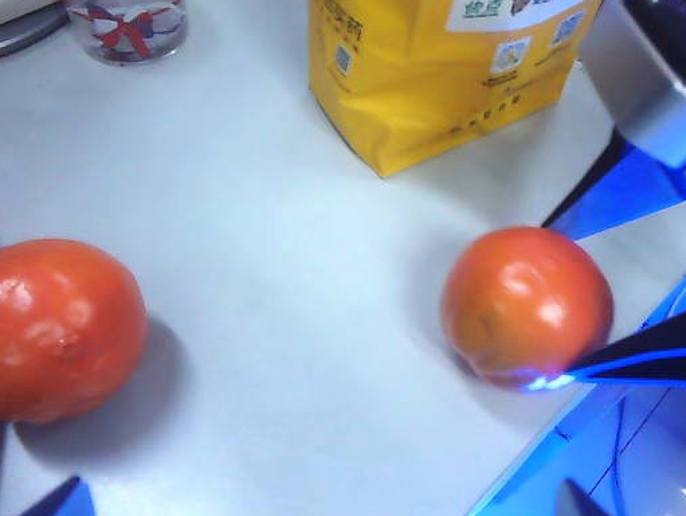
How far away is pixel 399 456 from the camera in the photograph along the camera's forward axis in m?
0.285

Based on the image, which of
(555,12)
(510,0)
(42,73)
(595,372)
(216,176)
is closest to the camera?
(595,372)

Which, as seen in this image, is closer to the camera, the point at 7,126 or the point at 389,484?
the point at 389,484

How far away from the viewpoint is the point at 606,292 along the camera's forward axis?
259mm

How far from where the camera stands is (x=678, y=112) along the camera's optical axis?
0.171 meters

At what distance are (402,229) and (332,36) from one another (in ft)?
0.374

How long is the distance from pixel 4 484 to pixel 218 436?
90 mm

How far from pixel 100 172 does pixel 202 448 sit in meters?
0.181

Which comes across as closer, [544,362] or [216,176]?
[544,362]

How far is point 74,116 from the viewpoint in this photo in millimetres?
396

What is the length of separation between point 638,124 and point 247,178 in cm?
24.4

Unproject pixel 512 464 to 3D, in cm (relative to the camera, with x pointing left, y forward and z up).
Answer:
(-7.9, 28.3, -9.6)

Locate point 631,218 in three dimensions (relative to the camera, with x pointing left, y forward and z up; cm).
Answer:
(-14.1, 29.1, 1.9)

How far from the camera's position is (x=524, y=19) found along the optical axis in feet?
0.943

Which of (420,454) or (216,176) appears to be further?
(216,176)

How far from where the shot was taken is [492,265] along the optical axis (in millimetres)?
263

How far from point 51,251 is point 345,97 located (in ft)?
0.572

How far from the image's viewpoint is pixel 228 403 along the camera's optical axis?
29.7 centimetres

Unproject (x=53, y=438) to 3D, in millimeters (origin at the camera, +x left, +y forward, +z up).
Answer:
(130, 286, -81)

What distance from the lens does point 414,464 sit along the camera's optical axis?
0.283m

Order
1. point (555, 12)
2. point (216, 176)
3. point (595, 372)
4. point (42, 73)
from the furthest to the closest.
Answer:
point (42, 73)
point (216, 176)
point (555, 12)
point (595, 372)

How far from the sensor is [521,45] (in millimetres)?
303

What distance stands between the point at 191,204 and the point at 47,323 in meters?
0.134
